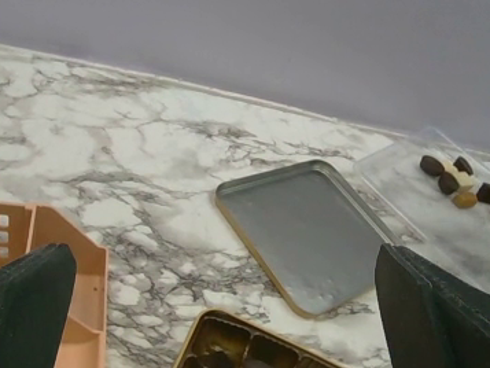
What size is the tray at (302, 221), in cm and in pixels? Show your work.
Physical span ≈ 18.6 cm
Opposite edges: (268, 172), (359, 295)
Span in pixels = √((359 - 268)² + (295 - 172)²) = 153 px
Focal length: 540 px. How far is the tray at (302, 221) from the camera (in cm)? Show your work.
Depth = focal length · physical span / span in pixels = 540 · 18.6 / 153 = 65.6 cm
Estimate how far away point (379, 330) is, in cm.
55.3
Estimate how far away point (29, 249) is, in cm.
39.3
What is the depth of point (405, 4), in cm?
69.9
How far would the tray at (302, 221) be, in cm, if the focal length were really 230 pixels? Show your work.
Depth = focal length · physical span / span in pixels = 230 · 18.6 / 153 = 28.0 cm
